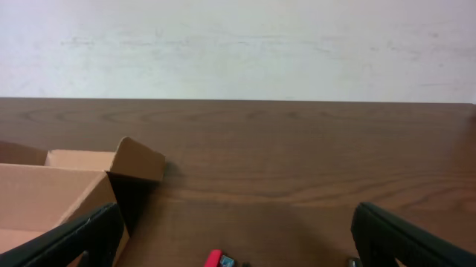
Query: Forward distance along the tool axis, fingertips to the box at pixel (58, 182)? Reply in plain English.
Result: Close to 0.127 m.
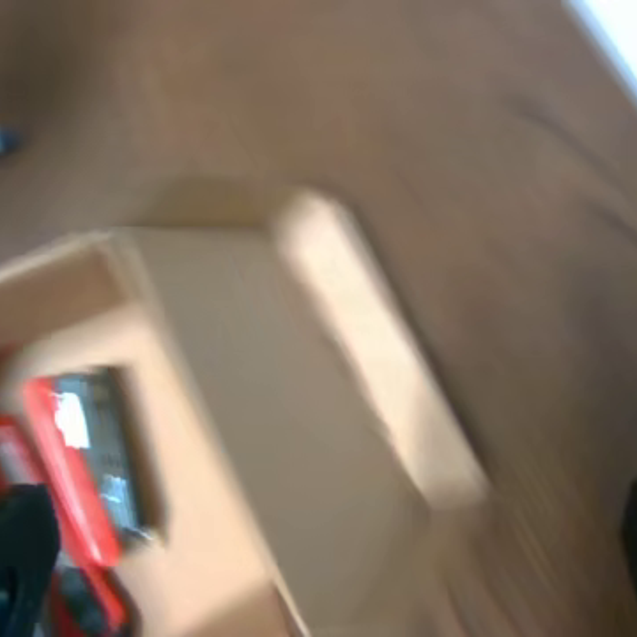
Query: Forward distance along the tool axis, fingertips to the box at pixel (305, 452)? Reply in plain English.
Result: Close to 0.162 m.
